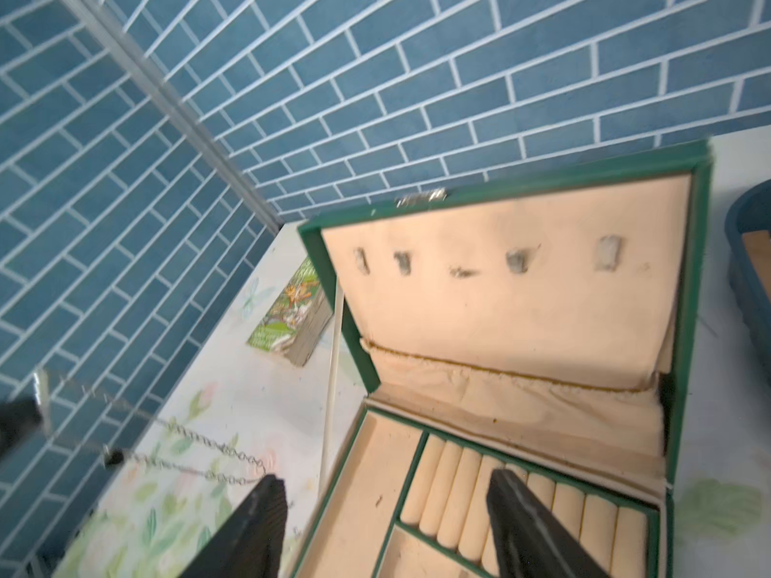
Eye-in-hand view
left or right from the fingertips to the box at [520, 290] = right
the box at [520, 290] forward offset from the jaw tips along the gripper's axis (millimetres) = 118
